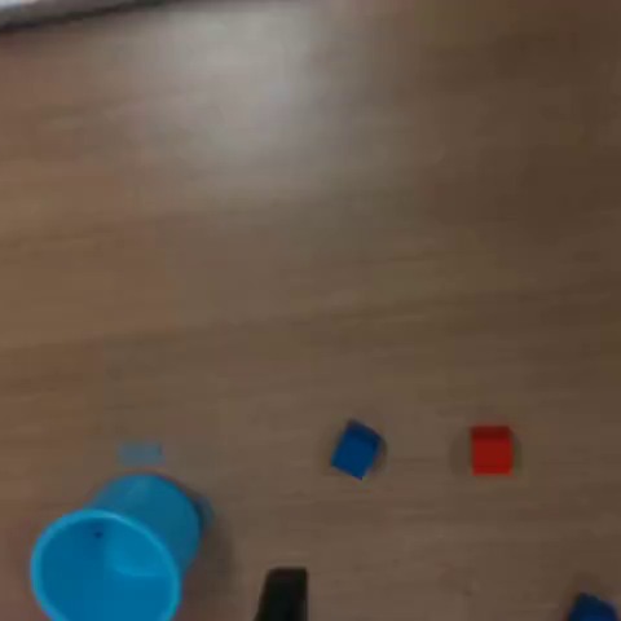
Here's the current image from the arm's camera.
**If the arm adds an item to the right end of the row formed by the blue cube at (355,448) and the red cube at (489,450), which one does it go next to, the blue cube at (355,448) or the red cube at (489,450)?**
The red cube

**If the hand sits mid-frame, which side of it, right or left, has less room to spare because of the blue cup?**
Left

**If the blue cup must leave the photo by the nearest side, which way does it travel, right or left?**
Left

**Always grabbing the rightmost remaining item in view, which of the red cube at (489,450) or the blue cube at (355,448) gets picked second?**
The blue cube

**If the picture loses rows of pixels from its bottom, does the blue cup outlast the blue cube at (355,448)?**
No

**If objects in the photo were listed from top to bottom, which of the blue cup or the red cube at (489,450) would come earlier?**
The red cube

